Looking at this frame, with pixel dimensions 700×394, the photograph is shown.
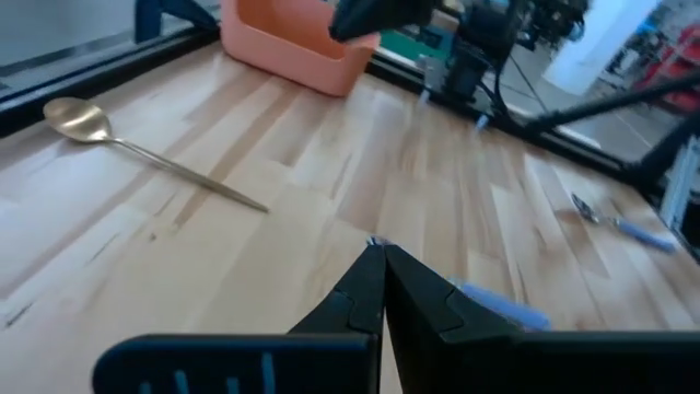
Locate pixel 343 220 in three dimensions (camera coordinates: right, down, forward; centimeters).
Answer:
(-0.7, 1.8, 30.5)

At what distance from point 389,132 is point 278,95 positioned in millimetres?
148

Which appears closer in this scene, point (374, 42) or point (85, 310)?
point (85, 310)

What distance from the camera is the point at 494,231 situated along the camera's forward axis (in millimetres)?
372

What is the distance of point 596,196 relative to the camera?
53.9cm

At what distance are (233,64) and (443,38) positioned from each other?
4.341 feet

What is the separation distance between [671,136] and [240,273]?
27.82 inches

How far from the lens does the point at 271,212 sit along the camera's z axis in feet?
0.926

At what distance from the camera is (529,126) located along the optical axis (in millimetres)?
606

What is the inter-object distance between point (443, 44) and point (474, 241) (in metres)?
1.410

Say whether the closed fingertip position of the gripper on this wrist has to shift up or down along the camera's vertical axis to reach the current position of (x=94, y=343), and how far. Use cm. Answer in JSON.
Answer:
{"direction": "down", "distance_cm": 5.2}

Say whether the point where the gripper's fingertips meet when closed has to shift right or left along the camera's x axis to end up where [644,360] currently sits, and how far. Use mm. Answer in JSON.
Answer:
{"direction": "right", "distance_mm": 19}

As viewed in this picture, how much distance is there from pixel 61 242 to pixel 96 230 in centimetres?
1.8

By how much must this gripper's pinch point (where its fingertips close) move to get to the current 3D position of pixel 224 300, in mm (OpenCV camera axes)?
(-87, 42, 104)

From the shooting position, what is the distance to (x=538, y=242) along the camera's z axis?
1.263 feet

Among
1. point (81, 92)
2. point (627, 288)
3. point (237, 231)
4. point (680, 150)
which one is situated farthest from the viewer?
point (680, 150)

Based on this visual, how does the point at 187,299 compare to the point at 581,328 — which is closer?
the point at 187,299

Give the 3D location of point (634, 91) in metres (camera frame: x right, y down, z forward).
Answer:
(0.441, -0.169, 0.546)

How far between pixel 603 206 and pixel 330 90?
43.1cm

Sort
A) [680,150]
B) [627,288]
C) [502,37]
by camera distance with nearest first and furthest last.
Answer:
1. [627,288]
2. [502,37]
3. [680,150]

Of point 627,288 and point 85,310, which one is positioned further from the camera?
point 627,288

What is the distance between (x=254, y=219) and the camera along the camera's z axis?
27.1 cm

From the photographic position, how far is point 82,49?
1975 mm

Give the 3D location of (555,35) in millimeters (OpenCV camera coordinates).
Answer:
(838, -679, 1448)

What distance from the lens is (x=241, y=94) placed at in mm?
405

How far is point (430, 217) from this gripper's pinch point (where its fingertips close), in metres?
0.251

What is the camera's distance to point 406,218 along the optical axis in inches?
13.27
